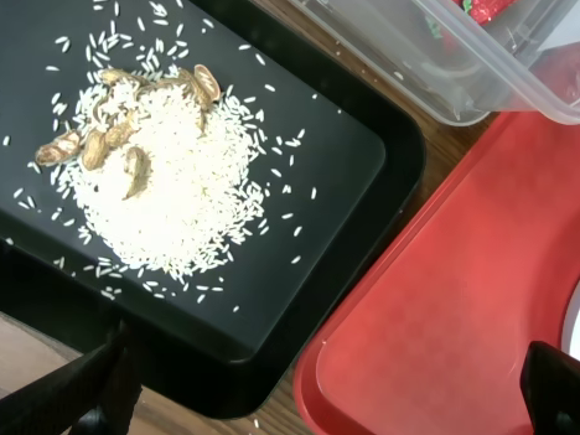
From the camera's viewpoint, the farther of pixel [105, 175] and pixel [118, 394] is pixel [105, 175].
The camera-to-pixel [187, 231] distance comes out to 23 centimeters.
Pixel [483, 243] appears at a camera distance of 24 centimeters.
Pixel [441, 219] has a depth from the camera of 23 centimeters.
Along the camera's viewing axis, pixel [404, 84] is 22 centimeters out.
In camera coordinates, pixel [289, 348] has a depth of 22 centimeters.
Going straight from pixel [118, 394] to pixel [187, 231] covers 15 centimeters.
